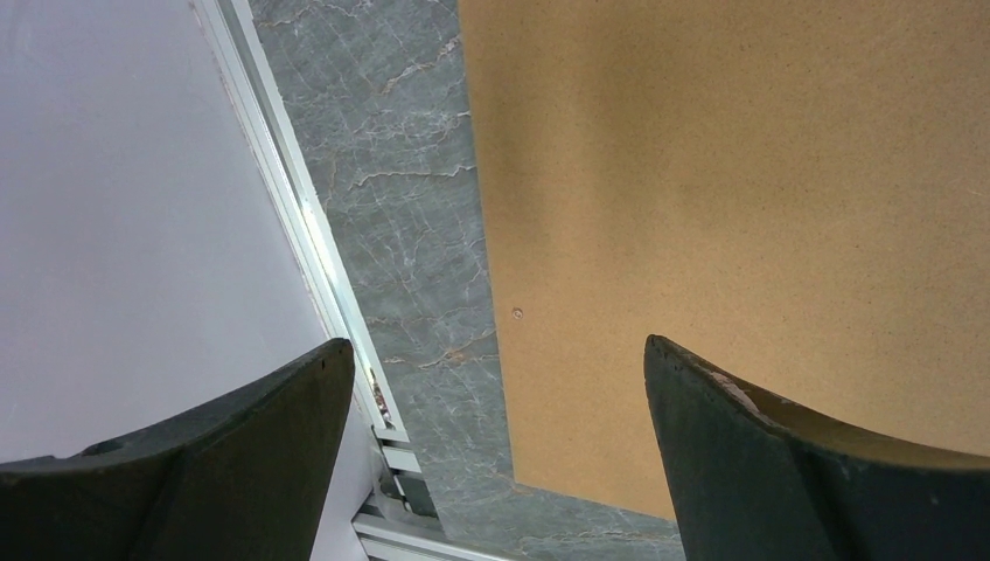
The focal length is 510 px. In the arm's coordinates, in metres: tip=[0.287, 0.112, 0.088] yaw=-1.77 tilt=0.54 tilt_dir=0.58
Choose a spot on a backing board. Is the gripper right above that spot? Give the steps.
Backing board: at (724, 175)
Spot straight below the gripper: (566, 246)
Error right in the image ≈ 0.054 m
Error up in the image ≈ 0.035 m
Image right, in the arm's axes = (cos(yaw), sin(yaw)) = (cos(-1.77), sin(-1.77)) = (-0.198, -0.980)
Image up, in the arm's axes = (-sin(yaw), cos(yaw)) = (0.980, -0.198)
Move = error right · image right + error up · image up = 0.054 · (-0.198, -0.980) + 0.035 · (0.980, -0.198) = (0.024, -0.060) m
New position = tip + move = (0.287, 0.112) + (0.024, -0.060) = (0.311, 0.052) m
Length of the move = √(0.024² + (-0.060)²) = 0.065 m
Lined up (within 0.02 m)? 0.065 ≥ 0.02, so no
